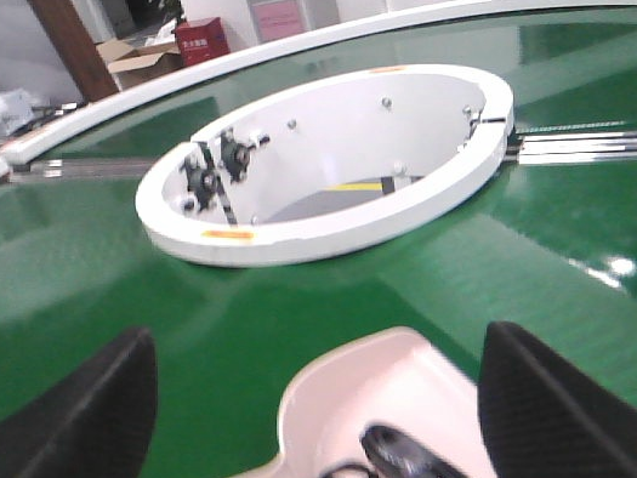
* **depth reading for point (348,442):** 464 millimetres
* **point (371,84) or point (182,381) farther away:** point (371,84)
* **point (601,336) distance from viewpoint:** 501 millimetres
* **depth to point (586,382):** 102 millimetres
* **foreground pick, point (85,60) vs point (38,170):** point (38,170)
